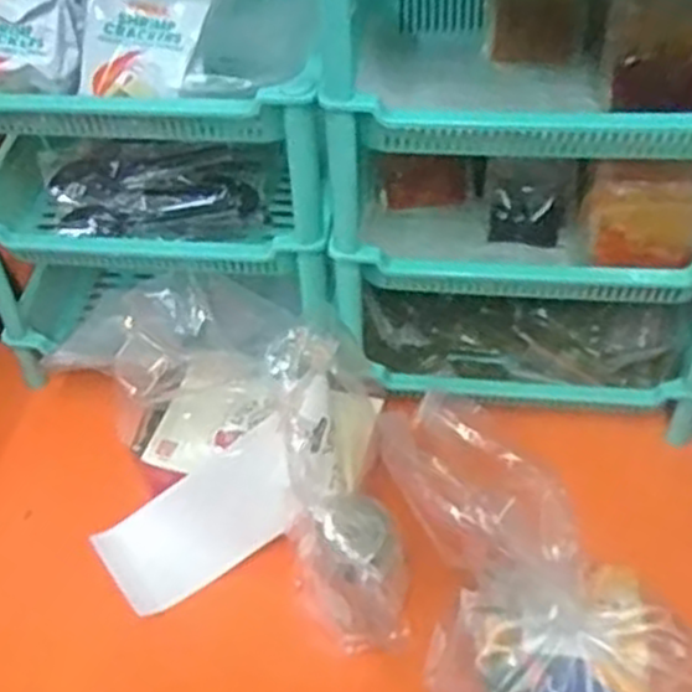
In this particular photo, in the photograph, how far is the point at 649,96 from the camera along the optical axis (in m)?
0.650

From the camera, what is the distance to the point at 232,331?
2.372 feet

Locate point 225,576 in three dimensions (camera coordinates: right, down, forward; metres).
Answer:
(-0.095, 0.178, 0.746)

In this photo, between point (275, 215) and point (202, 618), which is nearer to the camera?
point (202, 618)

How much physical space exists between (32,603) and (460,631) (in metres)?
0.330

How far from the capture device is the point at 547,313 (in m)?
0.844

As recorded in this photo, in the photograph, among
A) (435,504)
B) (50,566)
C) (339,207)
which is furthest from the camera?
(50,566)

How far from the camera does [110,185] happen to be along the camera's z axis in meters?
0.792

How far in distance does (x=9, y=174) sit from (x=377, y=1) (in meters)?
0.353

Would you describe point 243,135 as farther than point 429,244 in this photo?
No

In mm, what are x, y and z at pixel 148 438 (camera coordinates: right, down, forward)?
(-162, 75, 768)

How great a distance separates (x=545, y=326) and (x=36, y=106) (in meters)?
0.469

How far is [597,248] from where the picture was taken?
2.299ft

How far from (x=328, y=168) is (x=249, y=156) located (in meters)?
0.152

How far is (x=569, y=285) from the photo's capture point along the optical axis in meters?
0.726

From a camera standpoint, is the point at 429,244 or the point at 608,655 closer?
the point at 608,655

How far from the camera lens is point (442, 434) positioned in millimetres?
690

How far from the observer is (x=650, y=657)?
24.59 inches

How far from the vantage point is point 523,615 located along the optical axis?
0.642 m

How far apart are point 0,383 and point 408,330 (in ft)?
1.302

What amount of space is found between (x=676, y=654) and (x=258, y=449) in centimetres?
31.7

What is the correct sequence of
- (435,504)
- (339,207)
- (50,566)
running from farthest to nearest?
(50,566) > (339,207) > (435,504)

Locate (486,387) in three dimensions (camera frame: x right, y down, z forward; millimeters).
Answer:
(118, 34, 806)
